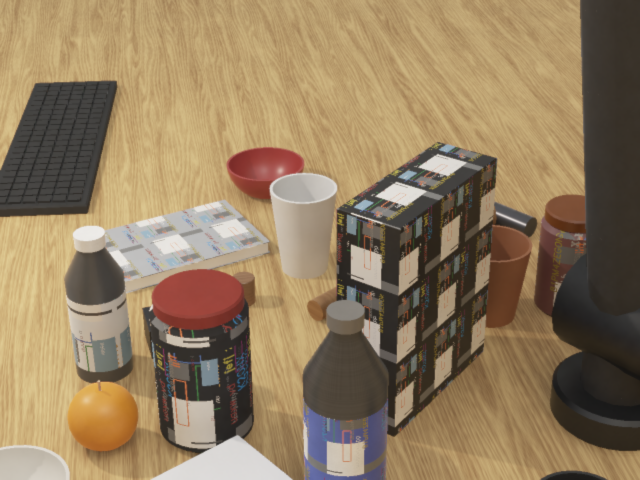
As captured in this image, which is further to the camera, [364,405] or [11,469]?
[11,469]

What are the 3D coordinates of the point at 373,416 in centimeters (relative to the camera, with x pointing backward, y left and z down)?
(-93.0, -4.3, 14.1)

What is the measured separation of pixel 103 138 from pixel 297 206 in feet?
1.608

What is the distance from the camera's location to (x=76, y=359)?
3.842 feet

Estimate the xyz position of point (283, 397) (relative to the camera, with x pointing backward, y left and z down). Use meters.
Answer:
(-1.149, 0.036, 0.156)

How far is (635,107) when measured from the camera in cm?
89.4

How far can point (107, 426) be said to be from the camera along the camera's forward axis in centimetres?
104.6

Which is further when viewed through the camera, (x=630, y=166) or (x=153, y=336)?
(x=153, y=336)

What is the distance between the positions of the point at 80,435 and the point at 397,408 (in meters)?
0.291

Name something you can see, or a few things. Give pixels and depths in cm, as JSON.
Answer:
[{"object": "book", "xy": [183, 243], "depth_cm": 138.9}, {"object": "box", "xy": [421, 270], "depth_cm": 103.8}]

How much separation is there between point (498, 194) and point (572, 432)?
19.77 inches

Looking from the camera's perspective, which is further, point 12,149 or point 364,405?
point 12,149

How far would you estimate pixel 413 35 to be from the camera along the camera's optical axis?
207.3cm

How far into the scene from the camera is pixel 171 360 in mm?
1024

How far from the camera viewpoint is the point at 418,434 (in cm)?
109.7

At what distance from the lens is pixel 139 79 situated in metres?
1.899

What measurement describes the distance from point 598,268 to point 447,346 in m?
0.188

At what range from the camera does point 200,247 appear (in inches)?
54.33
